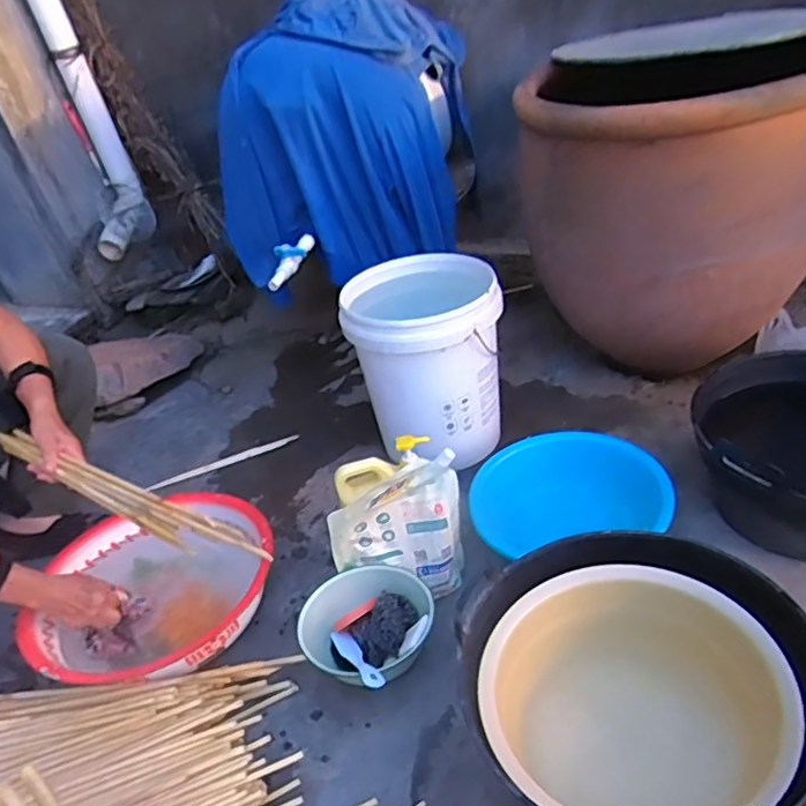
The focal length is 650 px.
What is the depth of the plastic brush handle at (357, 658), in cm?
93.3
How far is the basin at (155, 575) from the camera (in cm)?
107.8
